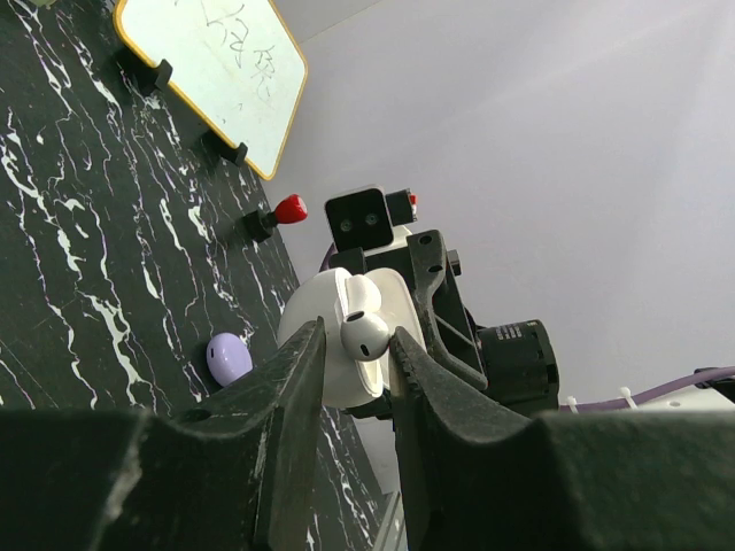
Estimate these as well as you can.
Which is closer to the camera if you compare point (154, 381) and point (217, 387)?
Point (154, 381).
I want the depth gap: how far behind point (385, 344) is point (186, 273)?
25.8 centimeters.
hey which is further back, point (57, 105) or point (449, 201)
Point (449, 201).
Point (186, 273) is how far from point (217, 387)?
10.6 centimeters.
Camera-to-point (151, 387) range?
30.5 centimeters.
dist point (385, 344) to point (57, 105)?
33.4 centimeters.
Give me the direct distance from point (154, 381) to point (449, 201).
50.4 centimeters.
